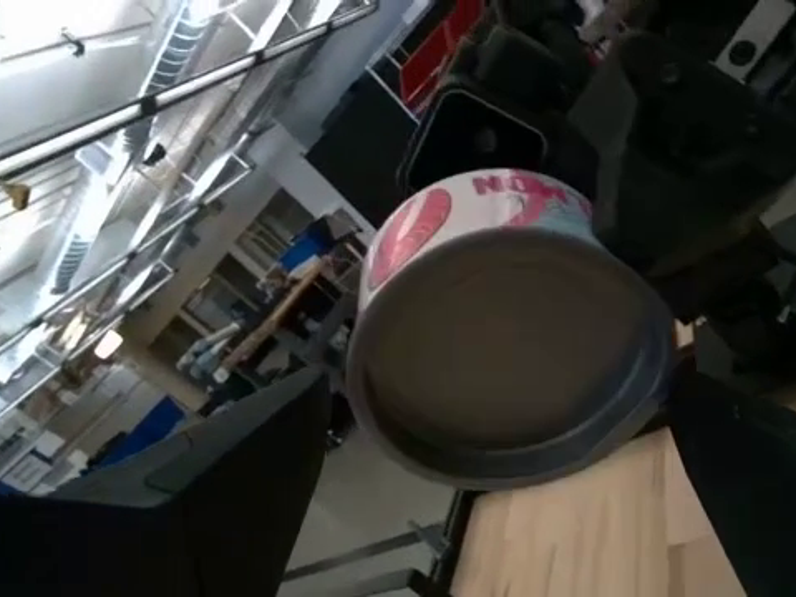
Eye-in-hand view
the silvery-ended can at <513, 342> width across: 5.5cm.
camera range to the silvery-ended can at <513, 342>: 10.3cm.
